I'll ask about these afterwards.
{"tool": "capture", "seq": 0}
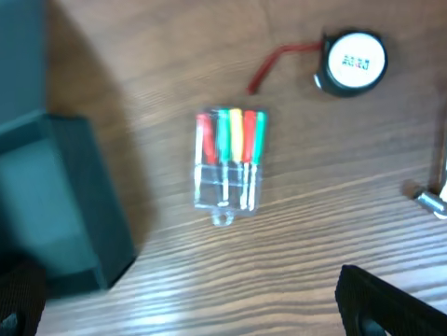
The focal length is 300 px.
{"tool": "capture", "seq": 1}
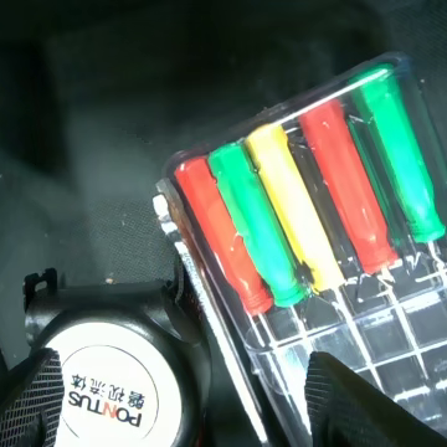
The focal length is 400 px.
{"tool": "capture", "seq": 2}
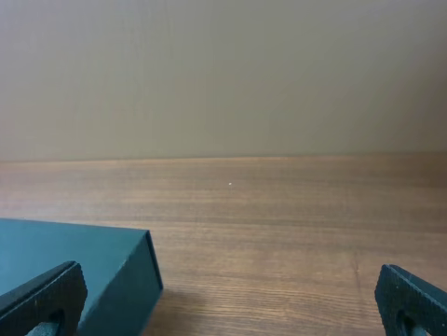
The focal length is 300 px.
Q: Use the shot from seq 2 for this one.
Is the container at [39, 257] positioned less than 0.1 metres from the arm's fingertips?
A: no
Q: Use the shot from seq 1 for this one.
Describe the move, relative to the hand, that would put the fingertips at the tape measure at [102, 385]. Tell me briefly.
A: 0.022 metres left, 0.013 metres down and 0.007 metres forward from the fingertips.
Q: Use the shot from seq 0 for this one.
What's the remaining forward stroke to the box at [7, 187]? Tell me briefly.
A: 0.268 metres along the approach axis.
